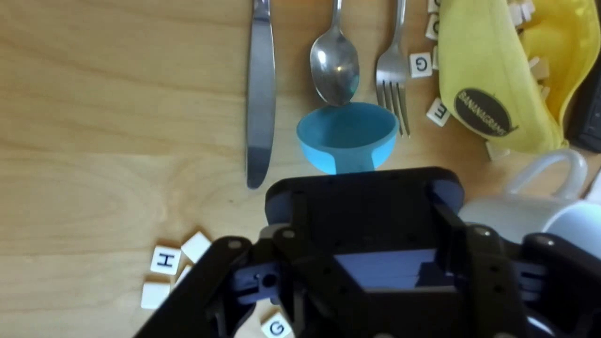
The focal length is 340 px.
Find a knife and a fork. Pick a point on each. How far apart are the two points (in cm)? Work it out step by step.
Knife: pixel (261, 59), depth ≈ 26.8 cm
Fork: pixel (393, 64), depth ≈ 28.9 cm
Difference in the image plane ≈ 10.8 cm
Depth difference = 28.9 − 26.8 = 2.1 cm
Distance = √(difference in the image plane² + depth difference²) = √(10.8² + 2.1²) = 11.0 cm
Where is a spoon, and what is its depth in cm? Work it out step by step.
Location: (335, 57)
Edges: (310, 56), (356, 50)
Apparent size = √((356 − 310)² + (56 − 50)²) = 46 px
Real size ≈ 3.9 cm
Distance = focal length × real size ÷ apparent size = 340 × 3.9 ÷ 46 = 28.8 cm
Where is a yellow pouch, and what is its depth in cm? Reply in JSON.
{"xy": [491, 97], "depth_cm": 27.4}
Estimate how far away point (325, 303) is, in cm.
8.3
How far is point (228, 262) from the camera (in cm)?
10.5
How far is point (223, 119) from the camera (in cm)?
26.6
